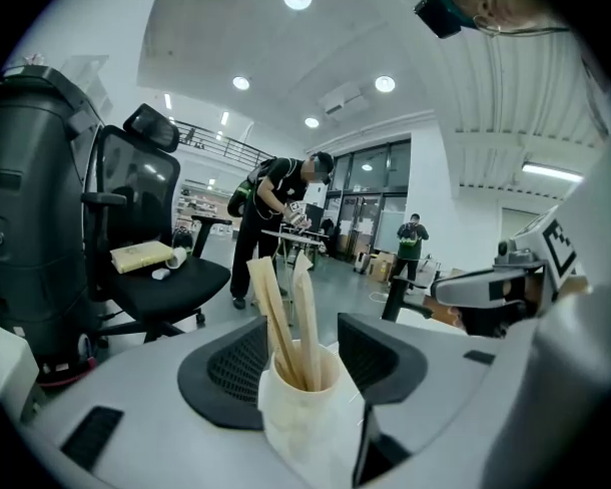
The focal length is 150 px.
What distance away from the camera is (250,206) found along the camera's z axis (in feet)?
3.840

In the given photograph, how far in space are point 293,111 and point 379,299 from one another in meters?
6.235

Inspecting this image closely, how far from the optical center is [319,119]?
15.316 feet

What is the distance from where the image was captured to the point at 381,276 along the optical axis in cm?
321.1

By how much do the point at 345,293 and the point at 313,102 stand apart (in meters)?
5.782

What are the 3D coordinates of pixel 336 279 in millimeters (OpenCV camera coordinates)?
(582, 660, 2825)

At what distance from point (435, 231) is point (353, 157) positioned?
158.05 inches

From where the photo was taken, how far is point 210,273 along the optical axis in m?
0.618

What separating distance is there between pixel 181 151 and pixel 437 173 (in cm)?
726.4

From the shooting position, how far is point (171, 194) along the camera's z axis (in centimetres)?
68.1

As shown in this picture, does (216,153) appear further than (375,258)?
Yes

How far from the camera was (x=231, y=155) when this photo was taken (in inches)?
186.28

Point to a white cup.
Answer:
[307, 417]

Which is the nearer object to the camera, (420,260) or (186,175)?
(420,260)

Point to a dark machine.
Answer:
[26,197]

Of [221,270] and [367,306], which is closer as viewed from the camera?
[221,270]

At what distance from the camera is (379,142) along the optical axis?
13.865ft

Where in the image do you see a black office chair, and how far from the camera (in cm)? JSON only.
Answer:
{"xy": [171, 292], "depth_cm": 38.0}

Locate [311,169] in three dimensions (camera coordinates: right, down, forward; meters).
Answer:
(0.045, -0.590, 1.124)

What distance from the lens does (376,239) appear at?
14.399ft
